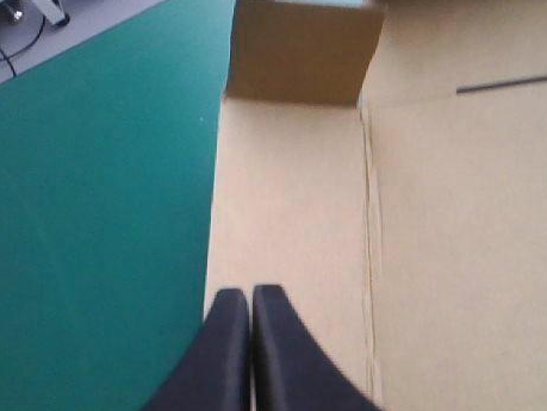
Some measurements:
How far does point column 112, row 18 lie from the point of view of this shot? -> about 180.0cm
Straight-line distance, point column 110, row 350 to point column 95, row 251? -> about 8.3cm
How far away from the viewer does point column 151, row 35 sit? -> about 55.7cm
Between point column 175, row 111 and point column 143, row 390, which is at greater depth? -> point column 175, row 111
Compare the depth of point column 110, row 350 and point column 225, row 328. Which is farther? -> point column 110, row 350
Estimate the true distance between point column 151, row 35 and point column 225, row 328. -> about 50.6cm
